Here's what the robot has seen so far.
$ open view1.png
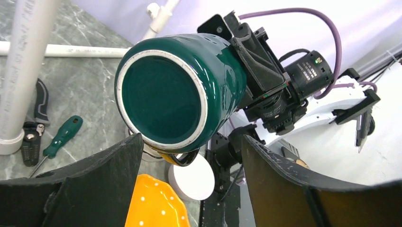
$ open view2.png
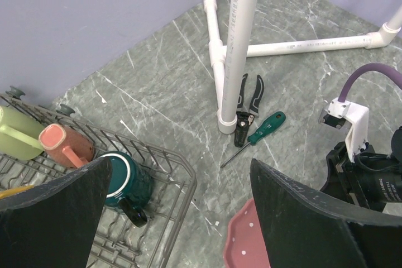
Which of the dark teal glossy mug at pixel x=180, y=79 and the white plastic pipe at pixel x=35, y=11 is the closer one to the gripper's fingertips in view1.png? The dark teal glossy mug
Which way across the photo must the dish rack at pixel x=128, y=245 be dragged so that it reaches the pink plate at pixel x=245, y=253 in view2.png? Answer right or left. Right
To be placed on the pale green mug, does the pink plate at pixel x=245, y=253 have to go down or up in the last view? Up
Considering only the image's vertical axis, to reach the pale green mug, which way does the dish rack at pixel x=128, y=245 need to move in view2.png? Up
